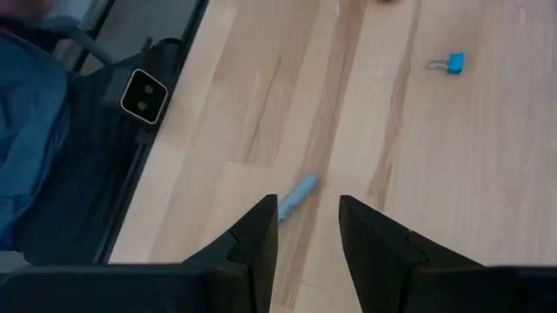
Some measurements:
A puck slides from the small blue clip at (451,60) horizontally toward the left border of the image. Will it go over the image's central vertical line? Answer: Yes
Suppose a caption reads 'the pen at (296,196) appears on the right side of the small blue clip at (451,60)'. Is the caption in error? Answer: Yes
